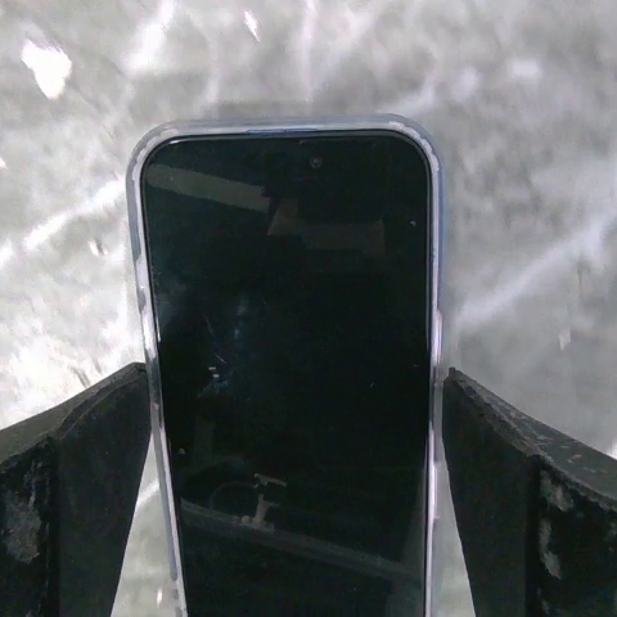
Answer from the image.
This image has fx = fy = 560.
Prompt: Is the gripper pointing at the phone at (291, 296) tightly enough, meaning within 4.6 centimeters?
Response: Yes

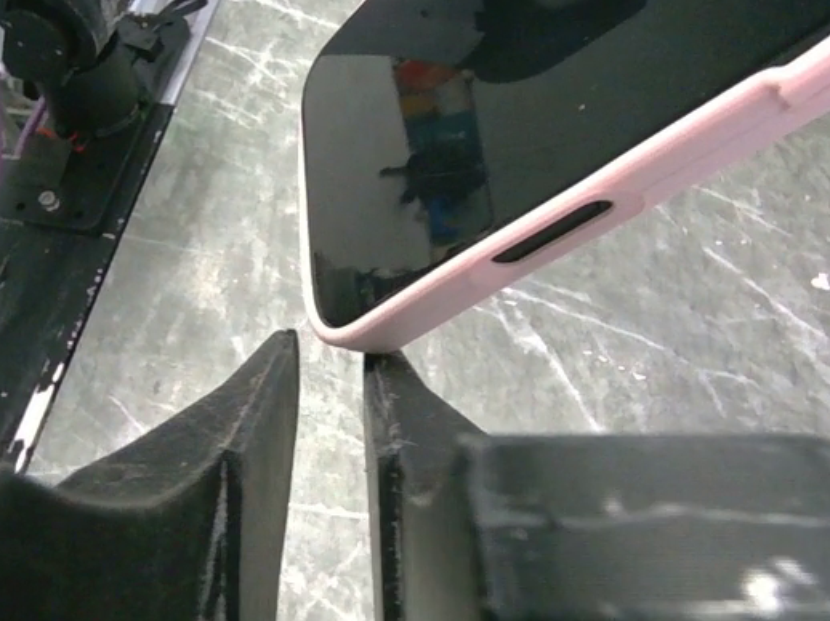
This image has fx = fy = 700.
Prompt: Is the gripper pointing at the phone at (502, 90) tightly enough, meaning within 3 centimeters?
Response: No

